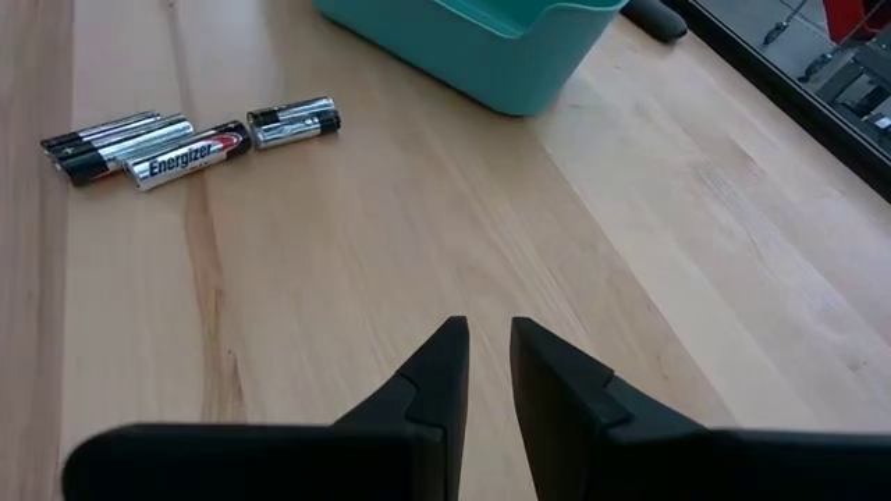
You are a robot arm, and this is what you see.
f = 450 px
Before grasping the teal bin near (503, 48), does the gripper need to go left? no
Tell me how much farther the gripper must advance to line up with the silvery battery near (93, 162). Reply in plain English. Along where the gripper points, the separation between its tips and the silvery battery near (93, 162) is 80 mm.
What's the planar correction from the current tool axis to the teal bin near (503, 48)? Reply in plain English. Aligning the claw with the teal bin near (503, 48) in the gripper frame takes 19 mm to the right and 75 mm up.
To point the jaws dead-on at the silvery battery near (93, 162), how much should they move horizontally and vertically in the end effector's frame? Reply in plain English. To line the gripper up with the silvery battery near (93, 162) in its own frame, it should move 150 mm to the left and 28 mm up.
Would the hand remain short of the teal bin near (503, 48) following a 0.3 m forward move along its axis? no
